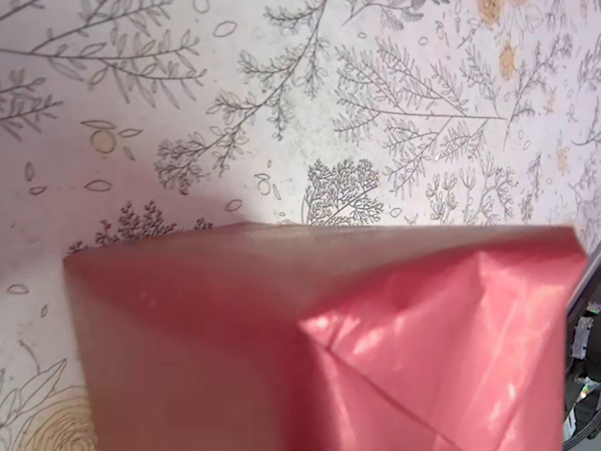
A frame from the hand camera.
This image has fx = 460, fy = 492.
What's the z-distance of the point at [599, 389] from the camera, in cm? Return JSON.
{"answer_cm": 43.5}
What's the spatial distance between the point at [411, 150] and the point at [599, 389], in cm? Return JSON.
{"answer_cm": 35.8}
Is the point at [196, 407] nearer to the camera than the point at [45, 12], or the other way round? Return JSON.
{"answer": "point at [196, 407]"}
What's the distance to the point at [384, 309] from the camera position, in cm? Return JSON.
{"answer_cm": 6.5}
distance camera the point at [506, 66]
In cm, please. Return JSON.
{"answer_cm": 32.1}
